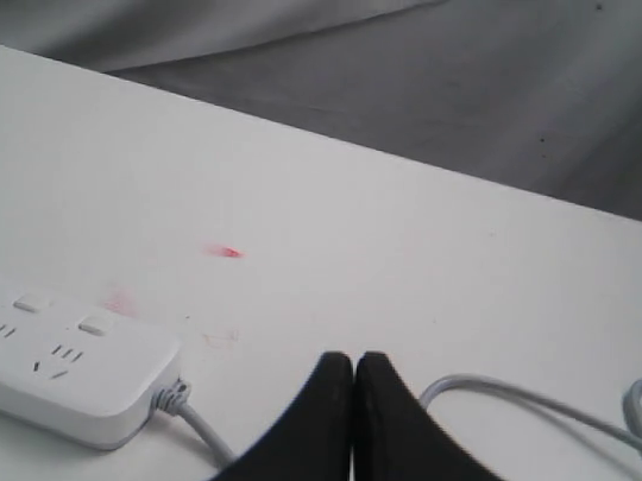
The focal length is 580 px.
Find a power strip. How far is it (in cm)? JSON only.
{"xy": [76, 368], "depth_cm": 31.0}
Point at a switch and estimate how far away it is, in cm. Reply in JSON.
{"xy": [33, 303], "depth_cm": 34.4}
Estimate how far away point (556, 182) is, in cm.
121.6
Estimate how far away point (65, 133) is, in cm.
59.9
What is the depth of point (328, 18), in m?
1.15
